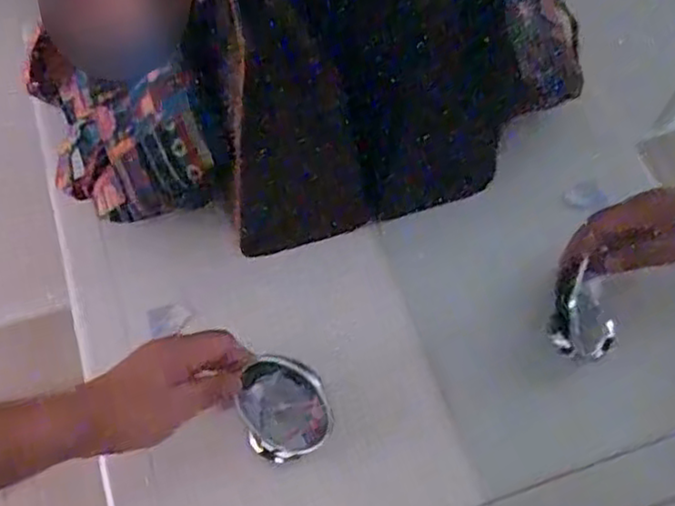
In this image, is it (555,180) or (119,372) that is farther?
(555,180)

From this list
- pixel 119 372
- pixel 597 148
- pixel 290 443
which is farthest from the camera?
pixel 597 148

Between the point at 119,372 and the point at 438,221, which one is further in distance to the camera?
the point at 438,221

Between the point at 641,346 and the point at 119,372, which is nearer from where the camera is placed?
the point at 119,372

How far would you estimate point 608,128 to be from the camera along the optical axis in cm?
71.3

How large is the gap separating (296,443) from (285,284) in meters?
0.20

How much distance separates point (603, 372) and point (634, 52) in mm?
307

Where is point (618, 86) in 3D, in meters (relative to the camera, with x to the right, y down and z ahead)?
(0.276, -0.164, 0.694)

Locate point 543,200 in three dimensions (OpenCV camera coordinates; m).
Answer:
(0.217, -0.055, 0.741)

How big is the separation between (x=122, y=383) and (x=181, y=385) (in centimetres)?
4.4

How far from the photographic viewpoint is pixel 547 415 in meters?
0.62

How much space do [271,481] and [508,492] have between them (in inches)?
7.87

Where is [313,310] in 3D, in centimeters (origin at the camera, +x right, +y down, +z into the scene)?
(-2.6, 6.1, 74.7)

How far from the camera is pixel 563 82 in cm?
69.5

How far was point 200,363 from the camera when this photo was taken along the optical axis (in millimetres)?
542

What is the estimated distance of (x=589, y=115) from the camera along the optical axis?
2.323 ft

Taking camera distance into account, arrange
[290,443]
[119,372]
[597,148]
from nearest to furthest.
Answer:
1. [119,372]
2. [290,443]
3. [597,148]

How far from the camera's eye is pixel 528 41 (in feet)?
2.20

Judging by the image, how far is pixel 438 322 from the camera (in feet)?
2.53

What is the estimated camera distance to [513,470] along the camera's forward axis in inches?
23.79

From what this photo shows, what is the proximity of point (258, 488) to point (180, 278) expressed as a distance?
22.6 centimetres

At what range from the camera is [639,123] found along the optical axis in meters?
0.71

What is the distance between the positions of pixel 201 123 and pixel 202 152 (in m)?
0.03
